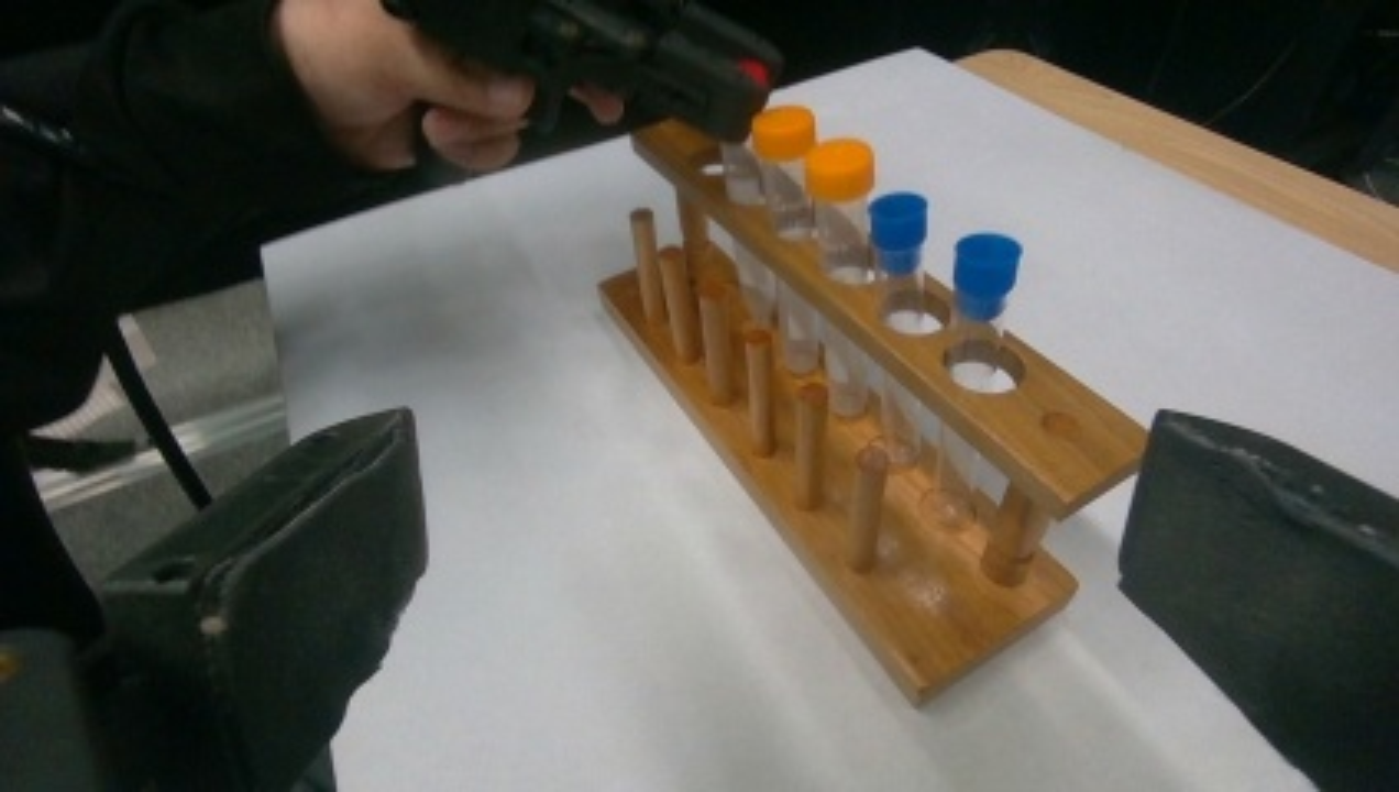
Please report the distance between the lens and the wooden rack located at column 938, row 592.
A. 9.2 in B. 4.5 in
A. 9.2 in
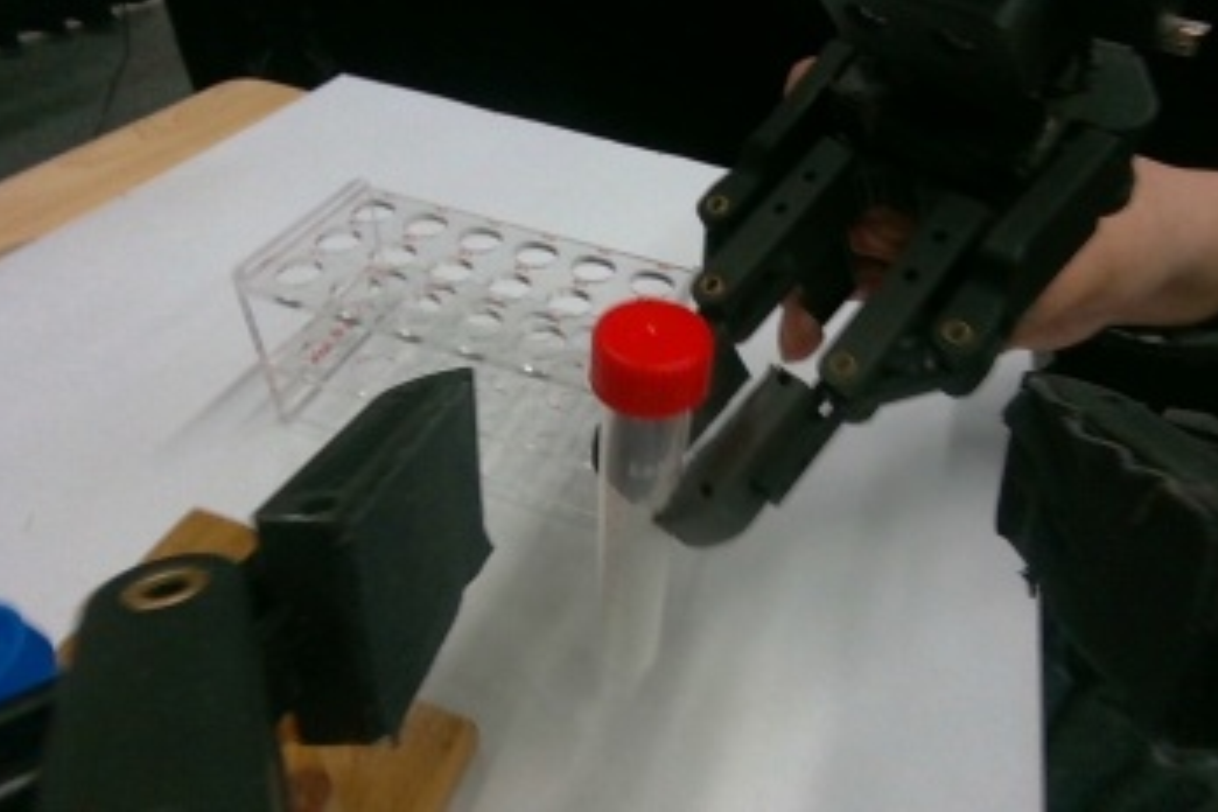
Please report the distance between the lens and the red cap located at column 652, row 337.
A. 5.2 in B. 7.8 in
A. 5.2 in
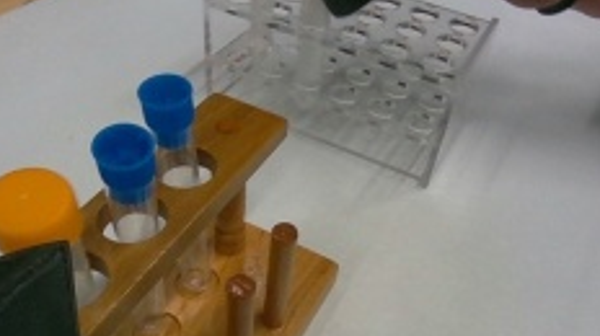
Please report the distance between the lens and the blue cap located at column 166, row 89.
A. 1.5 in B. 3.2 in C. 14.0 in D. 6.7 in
D. 6.7 in
